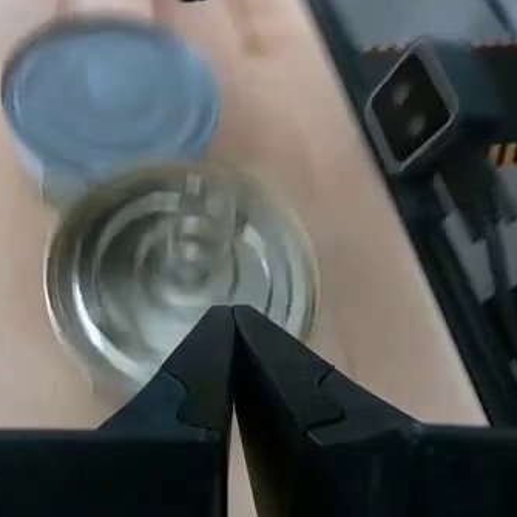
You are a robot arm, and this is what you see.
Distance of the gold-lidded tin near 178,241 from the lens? 0.161 m
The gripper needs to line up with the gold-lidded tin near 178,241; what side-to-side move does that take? 0.014 m to the left
